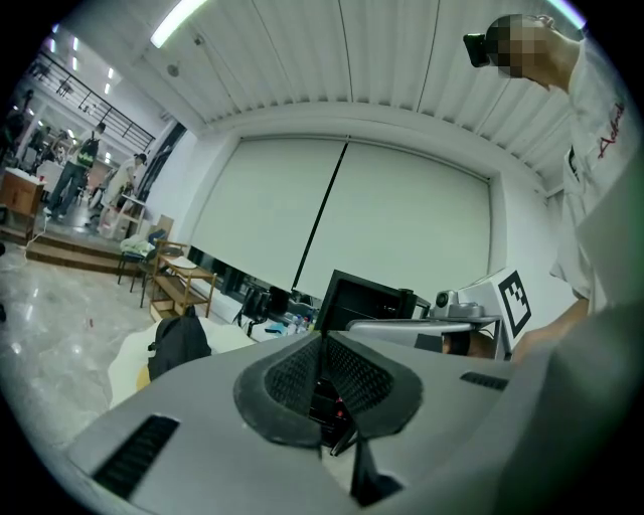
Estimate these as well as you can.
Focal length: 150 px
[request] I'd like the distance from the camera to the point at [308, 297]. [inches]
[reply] Looks like 56.0 inches.
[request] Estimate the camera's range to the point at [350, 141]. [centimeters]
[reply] 151.8 centimeters, roughly.
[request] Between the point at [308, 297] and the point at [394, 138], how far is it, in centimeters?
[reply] 193.7 centimeters
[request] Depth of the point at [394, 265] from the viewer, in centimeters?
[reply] Around 122.4 centimeters.
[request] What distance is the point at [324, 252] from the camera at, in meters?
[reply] That's 1.360 meters.
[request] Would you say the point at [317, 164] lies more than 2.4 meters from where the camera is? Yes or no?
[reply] No.
